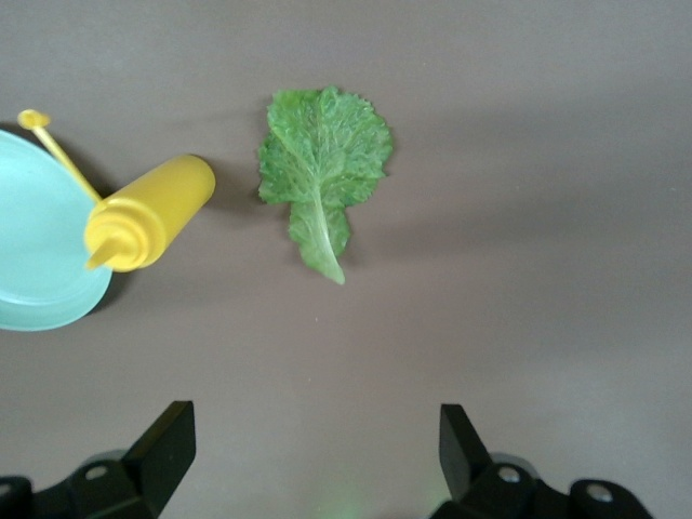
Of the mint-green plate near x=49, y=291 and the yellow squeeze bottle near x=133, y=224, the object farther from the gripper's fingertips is the mint-green plate.
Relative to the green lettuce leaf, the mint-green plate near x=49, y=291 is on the left in the image.
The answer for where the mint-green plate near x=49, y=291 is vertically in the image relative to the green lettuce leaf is down.
